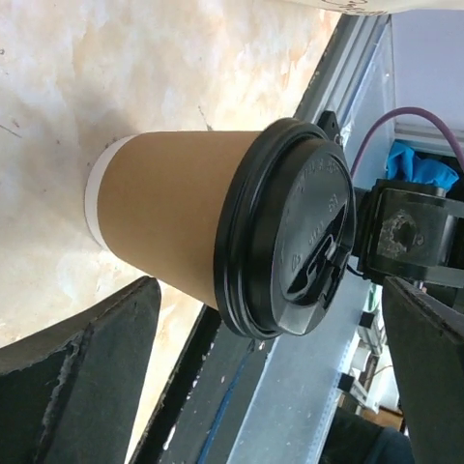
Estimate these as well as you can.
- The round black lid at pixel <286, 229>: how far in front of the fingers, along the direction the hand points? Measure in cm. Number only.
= 1.1
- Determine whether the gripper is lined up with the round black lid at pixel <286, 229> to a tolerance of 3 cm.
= yes
